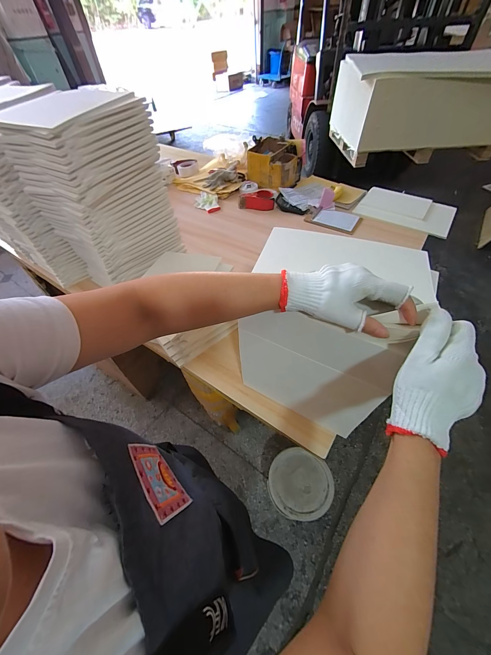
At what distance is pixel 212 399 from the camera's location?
915 mm

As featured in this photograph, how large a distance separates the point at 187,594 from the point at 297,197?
1.268 metres

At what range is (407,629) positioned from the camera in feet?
0.659

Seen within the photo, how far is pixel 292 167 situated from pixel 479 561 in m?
1.826

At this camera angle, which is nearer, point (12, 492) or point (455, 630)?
point (12, 492)

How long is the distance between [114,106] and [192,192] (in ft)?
2.466

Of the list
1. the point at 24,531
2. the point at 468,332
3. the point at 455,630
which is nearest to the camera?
the point at 24,531

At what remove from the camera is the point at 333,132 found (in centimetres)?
221.0

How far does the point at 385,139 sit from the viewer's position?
1.758 metres

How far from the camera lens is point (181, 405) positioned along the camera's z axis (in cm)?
143.8

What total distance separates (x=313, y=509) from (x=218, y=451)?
517 mm

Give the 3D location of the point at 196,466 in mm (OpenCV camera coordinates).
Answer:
(-90, 254, 473)

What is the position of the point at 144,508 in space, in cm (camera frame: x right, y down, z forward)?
(-9.1, 16.4, 23.4)

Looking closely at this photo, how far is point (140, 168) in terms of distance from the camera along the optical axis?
0.663 m

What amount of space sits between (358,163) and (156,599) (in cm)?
240.3

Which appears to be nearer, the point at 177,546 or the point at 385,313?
the point at 177,546

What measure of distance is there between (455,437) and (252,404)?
53.12 inches

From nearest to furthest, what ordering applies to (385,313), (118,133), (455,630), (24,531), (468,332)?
(24,531)
(468,332)
(385,313)
(118,133)
(455,630)

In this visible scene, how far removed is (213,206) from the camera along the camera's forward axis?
1.185m

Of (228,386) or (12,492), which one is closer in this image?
(12,492)

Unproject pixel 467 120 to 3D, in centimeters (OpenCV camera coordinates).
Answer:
(130.8, -121.8, 152.5)

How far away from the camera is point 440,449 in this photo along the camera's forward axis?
0.814 feet

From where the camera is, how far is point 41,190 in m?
0.599
